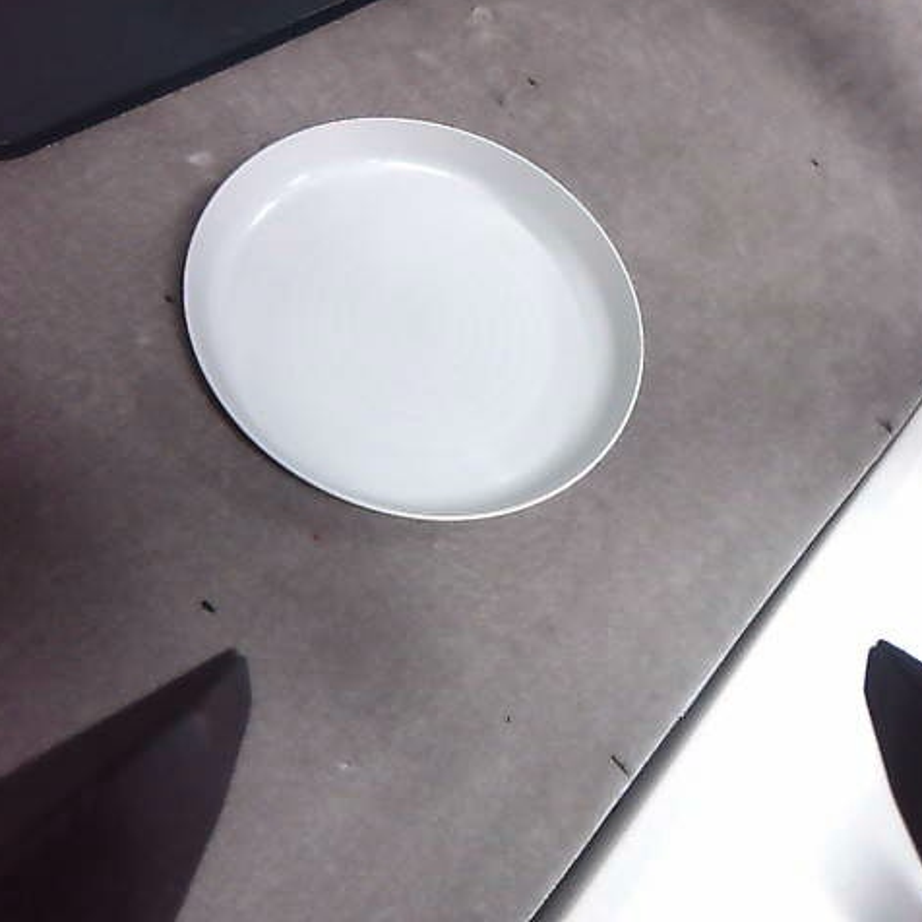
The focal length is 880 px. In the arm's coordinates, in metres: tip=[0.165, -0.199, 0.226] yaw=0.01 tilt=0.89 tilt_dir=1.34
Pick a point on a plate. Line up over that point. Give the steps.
Plate: pixel (413, 312)
Where the gripper would land: (395, 825)
Offset right in the picture ≈ -0.011 m (measured parallel to the ground, though from here the point appears right of the landing spot)
Offset up in the picture ≈ 0.198 m
Picture right, in the arm's axes = (cos(yaw), sin(yaw)) = (cos(0.01), sin(0.01)) = (1.000, 0.010)
Picture up, in the arm's axes = (-sin(yaw), cos(yaw)) = (-0.010, 1.000)
Move = offset right × picture right + offset up × picture up = -0.011 × (1.000, 0.010) + 0.198 × (-0.010, 1.000) = (-0.013, 0.198) m
New position = tip + move = (0.165, -0.199) + (-0.013, 0.198) = (0.152, -0.001) m
Distance to move = √((-0.013)² + 0.198²) = 0.198 m
Already lined up (within 0.02 m)? 0.198 ≥ 0.02, so no
